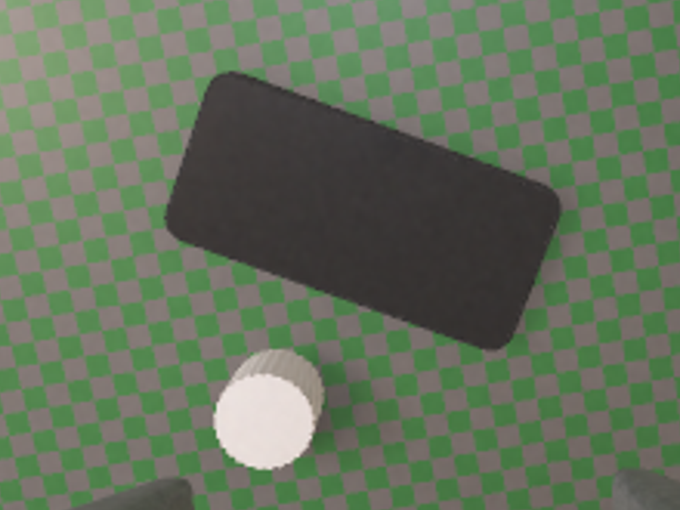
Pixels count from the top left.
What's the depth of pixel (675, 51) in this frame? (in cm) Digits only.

37.3

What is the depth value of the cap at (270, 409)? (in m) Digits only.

0.398

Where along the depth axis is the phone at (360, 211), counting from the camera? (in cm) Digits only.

39.7

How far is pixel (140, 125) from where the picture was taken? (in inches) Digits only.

16.0

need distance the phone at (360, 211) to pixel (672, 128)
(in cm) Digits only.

13.4

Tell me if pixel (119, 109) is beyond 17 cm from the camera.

Yep.

